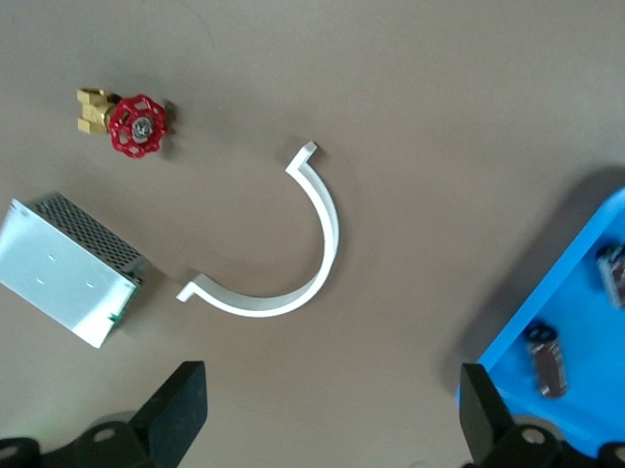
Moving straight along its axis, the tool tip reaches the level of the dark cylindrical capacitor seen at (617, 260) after 164mm.
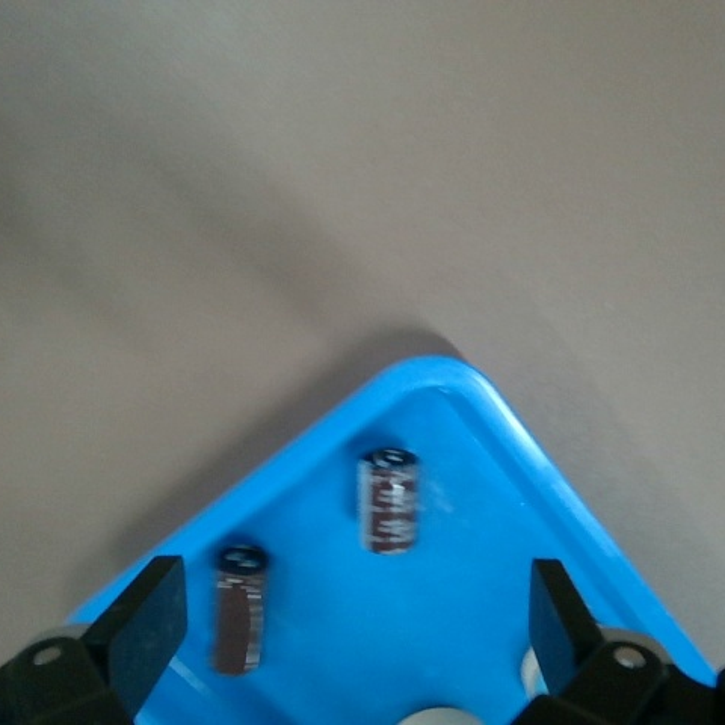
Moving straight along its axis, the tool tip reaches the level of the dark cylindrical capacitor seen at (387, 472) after 114mm.
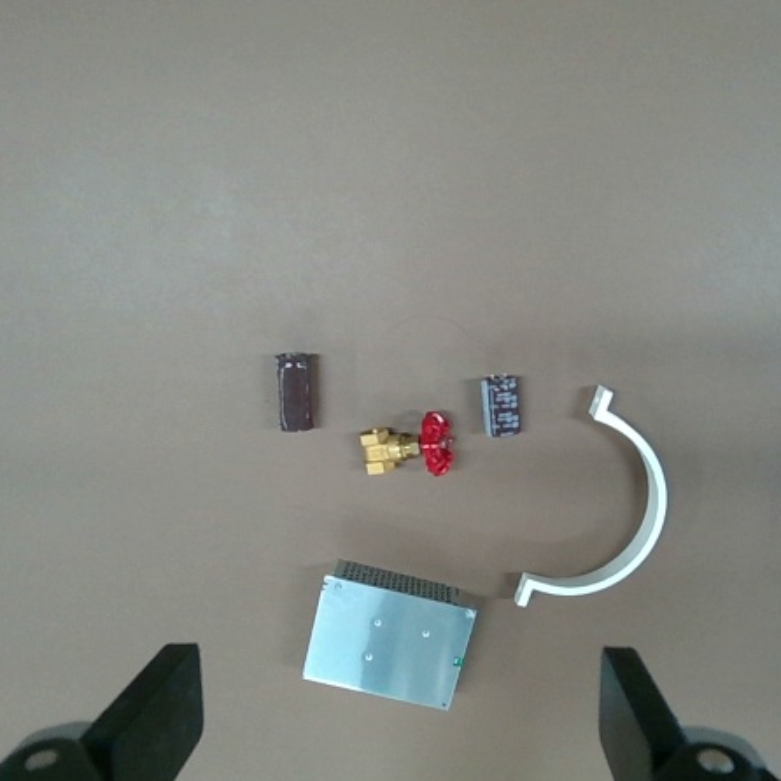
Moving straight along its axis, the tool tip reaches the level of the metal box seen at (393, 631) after 395mm.
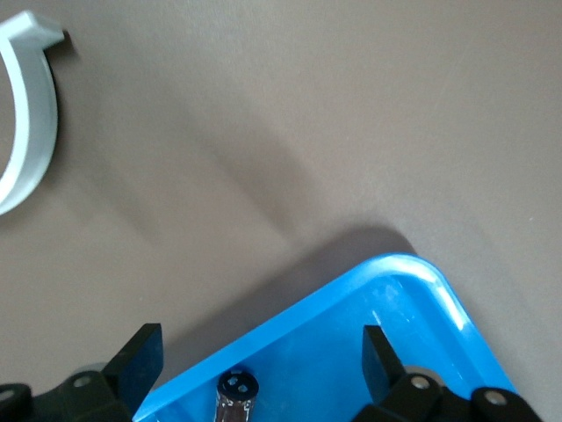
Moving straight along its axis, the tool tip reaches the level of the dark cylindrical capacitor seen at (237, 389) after 65mm.
